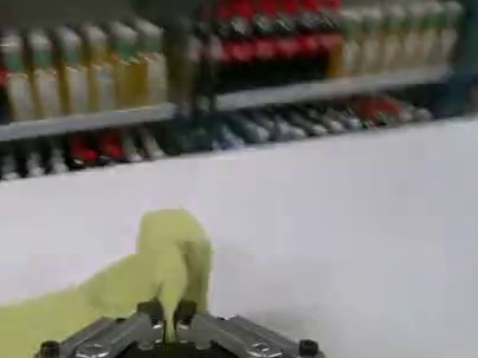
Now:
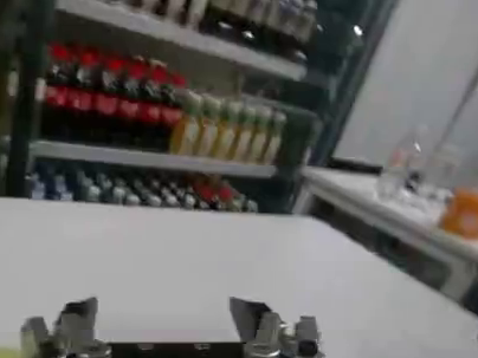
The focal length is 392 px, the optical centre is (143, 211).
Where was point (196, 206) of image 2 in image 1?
[363, 127]
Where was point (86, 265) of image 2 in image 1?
[344, 185]
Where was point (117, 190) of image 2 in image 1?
[282, 127]
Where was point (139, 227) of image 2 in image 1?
[363, 150]
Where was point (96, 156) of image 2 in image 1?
[262, 100]
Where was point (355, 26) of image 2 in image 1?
out of view
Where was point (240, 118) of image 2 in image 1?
[404, 22]
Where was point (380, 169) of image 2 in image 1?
out of view
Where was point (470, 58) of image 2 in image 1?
out of view
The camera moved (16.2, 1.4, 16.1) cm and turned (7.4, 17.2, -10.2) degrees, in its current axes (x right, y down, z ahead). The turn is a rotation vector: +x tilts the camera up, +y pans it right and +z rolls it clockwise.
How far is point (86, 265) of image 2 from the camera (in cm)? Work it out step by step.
In image 1: (344, 185)
Lens distortion: small
With the camera's turn undone = (344, 185) rotated by (-7.4, -17.2, 10.2) degrees = (210, 259)
Shift in x = 210 - 86 = 124 px
Pixels from centre = 210 - 143 = 67 px
Depth = (focal length · move right - pixels from centre · move ahead) / shift = (392 · 16.2 - 67 · 16.1) / 124 = (6350.4 - 1078.7) / 124 = 5271.7 / 124 = 42.5 cm
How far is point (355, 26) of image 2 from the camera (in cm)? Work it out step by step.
In image 1: out of view, so can't triangulate
Estimated depth ≈ 119.6 cm
